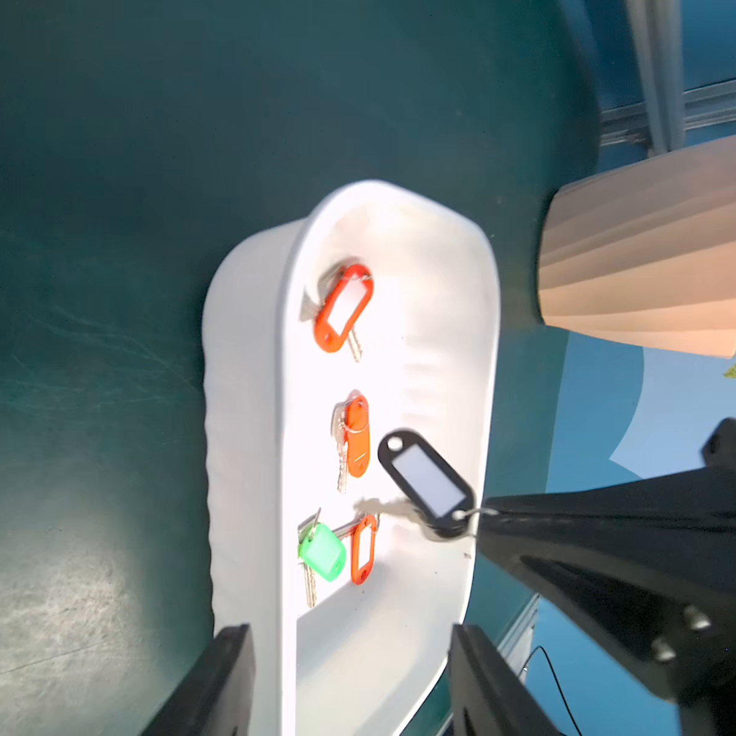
Prompt: If you slide a sheet of paper down over the printed photo from its top edge, which of the orange-tagged key near [357, 407] or the green tag near [320, 550] gets hidden first?
Response: the orange-tagged key

Prompt: With a dark bar growing down from the image's top, would the green tag near [320, 550] stay uncovered longer than the orange-tagged key near [357, 407]?
Response: yes

